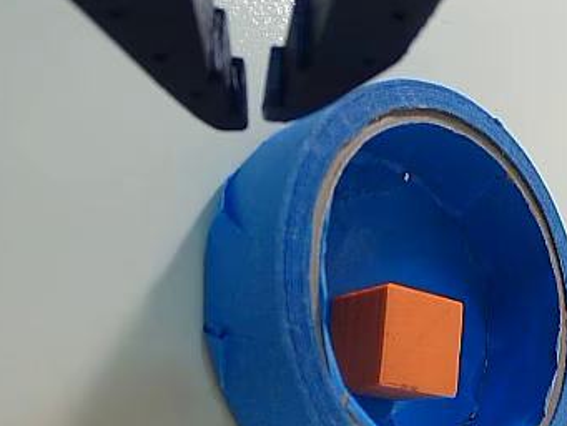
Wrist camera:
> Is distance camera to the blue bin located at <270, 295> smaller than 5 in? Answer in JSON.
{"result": false}
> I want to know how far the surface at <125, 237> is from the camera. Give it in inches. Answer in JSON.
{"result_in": 8.3}
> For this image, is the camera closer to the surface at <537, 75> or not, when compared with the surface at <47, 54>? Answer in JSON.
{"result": false}
